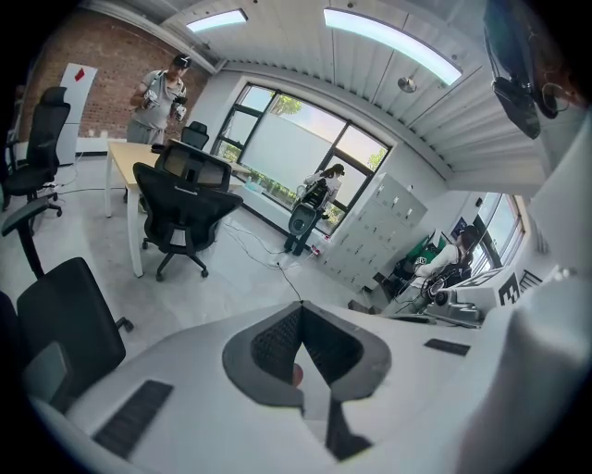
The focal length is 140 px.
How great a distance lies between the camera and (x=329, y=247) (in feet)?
7.659

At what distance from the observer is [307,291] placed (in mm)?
1702

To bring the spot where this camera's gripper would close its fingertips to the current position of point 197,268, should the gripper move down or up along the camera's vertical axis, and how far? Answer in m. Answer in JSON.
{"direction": "down", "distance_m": 0.255}

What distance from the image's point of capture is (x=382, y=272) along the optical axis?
2507 millimetres

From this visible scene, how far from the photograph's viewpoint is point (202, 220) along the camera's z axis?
2.377 ft

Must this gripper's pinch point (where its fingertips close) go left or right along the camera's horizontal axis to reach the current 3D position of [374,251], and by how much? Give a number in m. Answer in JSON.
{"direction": "right", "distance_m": 1.198}

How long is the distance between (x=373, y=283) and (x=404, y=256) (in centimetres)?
82.3

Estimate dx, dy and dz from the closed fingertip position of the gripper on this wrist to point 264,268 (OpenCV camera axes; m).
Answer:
(-0.415, 0.360, 1.504)

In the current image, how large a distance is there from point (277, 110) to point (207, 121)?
1.632 meters

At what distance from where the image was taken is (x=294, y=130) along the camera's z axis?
8.040ft

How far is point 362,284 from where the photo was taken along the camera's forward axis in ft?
7.360

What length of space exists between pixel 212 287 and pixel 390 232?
7.817 feet

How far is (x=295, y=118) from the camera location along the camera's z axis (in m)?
2.375

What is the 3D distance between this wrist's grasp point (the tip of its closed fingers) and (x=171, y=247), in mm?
1035

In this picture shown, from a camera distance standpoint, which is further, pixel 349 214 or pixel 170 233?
pixel 349 214

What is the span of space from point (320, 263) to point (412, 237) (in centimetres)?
183.1

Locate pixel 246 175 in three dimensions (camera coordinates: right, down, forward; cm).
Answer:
(-115.1, -131.3, 287.4)

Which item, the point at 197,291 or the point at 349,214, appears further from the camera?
the point at 349,214

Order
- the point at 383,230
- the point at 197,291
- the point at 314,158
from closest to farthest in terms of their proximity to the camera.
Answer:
the point at 197,291 → the point at 383,230 → the point at 314,158

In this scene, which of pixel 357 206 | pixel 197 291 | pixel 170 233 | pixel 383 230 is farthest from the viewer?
pixel 357 206

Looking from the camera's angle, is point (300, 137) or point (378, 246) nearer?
point (378, 246)

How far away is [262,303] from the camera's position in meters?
1.202

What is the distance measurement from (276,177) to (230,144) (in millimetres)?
1448

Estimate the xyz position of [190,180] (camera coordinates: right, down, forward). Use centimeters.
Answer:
(-40.0, -19.8, 42.3)

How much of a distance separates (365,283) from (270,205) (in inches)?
89.73

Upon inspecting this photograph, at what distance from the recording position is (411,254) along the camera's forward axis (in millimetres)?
2262

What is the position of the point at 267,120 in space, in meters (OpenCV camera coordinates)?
(-0.651, -2.427, 2.469)
